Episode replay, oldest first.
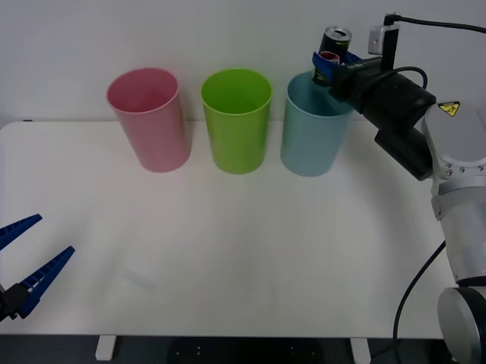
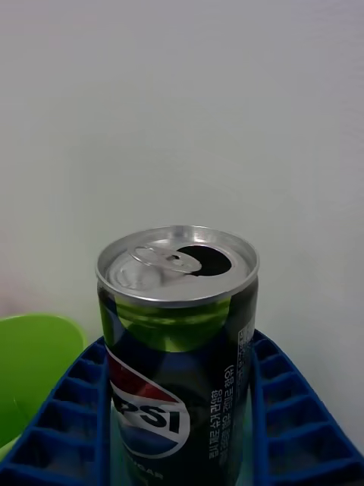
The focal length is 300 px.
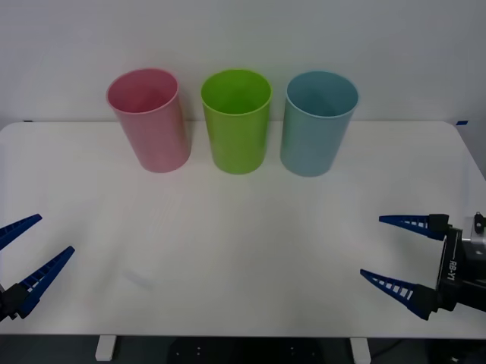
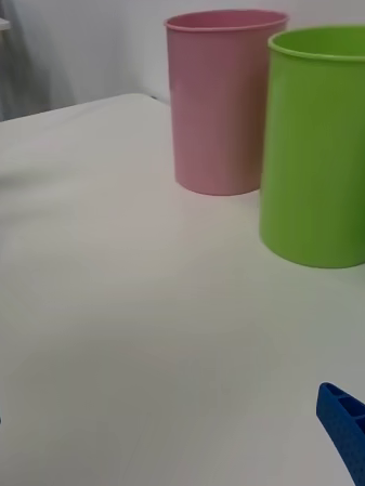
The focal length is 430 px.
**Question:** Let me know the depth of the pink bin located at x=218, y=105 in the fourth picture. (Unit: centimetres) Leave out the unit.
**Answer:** 58.0

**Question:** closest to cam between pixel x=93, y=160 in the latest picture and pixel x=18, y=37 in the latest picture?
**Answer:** pixel x=93, y=160 in the latest picture

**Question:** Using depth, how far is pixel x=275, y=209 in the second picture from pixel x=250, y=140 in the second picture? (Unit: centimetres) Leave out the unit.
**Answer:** 5.6

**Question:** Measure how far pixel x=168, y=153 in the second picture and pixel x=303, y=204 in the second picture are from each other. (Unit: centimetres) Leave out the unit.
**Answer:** 11.6

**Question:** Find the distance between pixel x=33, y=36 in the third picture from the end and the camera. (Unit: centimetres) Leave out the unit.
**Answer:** 26.4

